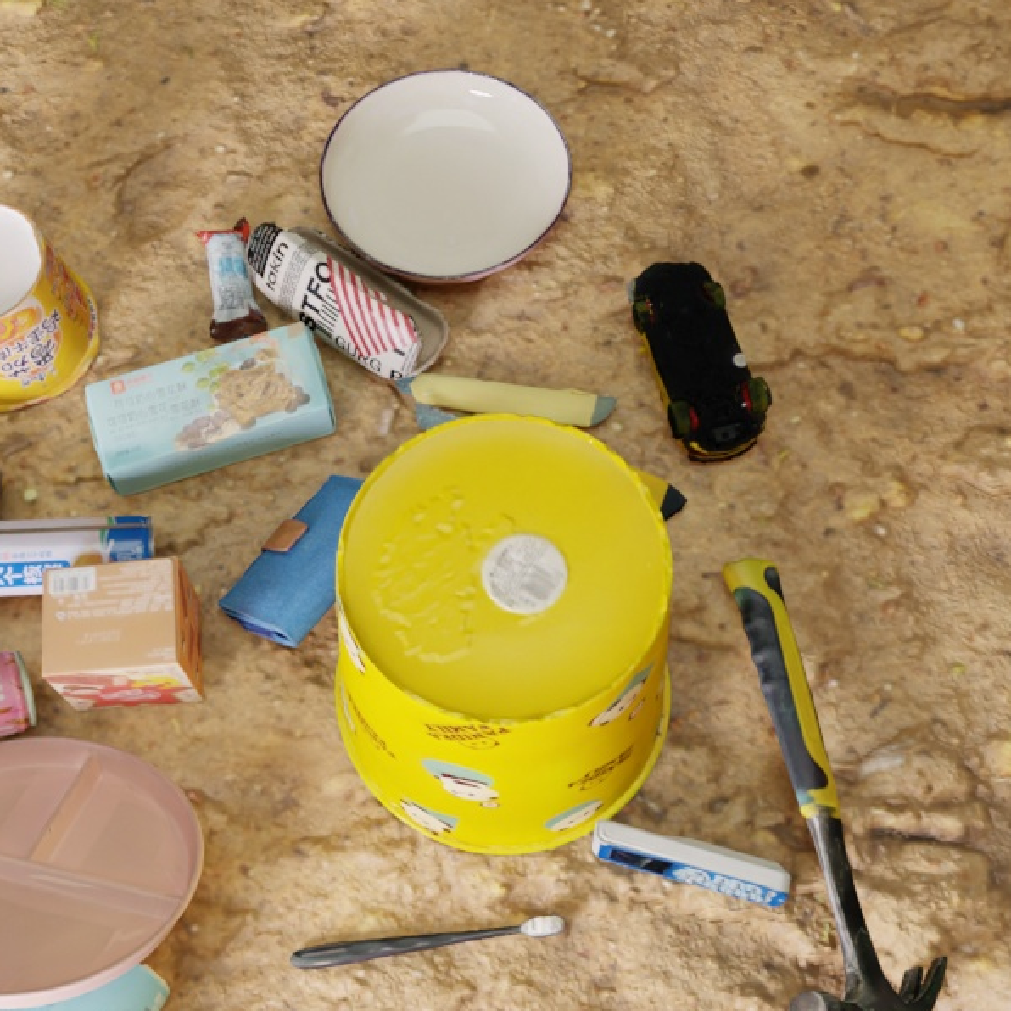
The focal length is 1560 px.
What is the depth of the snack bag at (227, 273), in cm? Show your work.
Opposite edges: (218, 230), (240, 339)
Real size across the view ≈ 8.5 cm
Size in the image = √((240 - 218)² + (339 - 230)²) = 111 px
Distance = focal length × real size / size in the image = 1560 × 8.5 / 111 = 119.5 cm
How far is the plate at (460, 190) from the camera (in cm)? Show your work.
Opposite edges: (318, 176), (571, 176)
Real size across the view ≈ 19.4 cm
Size in the image = 571 - 318 = 253 px
Distance = focal length × real size / size in the image = 1560 × 19.4 / 253 = 119.6 cm
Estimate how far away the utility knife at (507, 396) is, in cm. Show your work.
Opposite edges: (398, 387), (612, 412)
Real size across the view ≈ 15.8 cm
Size in the image = √((612 - 398)² + (412 - 387)²) = 215 px
Distance = focal length × real size / size in the image = 1560 × 15.8 / 215 = 114.6 cm
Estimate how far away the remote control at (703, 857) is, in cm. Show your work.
Opposite edges: (592, 835), (790, 889)
Real size across the view ≈ 13.2 cm
Size in the image = √((790 - 592)² + (889 - 835)²) = 205 px
Distance = focal length × real size / size in the image = 1560 × 13.2 / 205 = 100.4 cm
